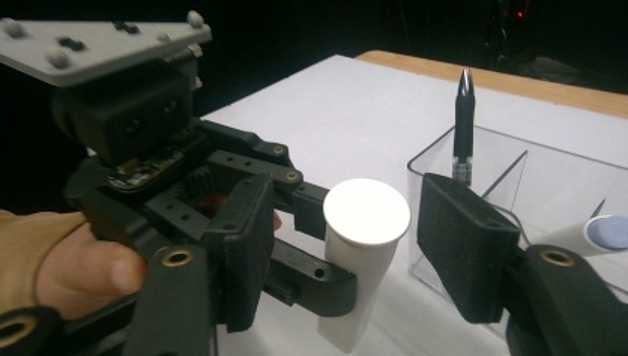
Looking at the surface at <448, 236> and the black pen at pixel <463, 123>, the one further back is the black pen at pixel <463, 123>.
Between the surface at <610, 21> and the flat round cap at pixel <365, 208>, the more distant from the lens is the surface at <610, 21>.
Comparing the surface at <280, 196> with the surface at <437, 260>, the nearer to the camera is the surface at <437, 260>.
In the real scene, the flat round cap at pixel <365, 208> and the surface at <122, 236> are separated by 3.7 inches, point to point.
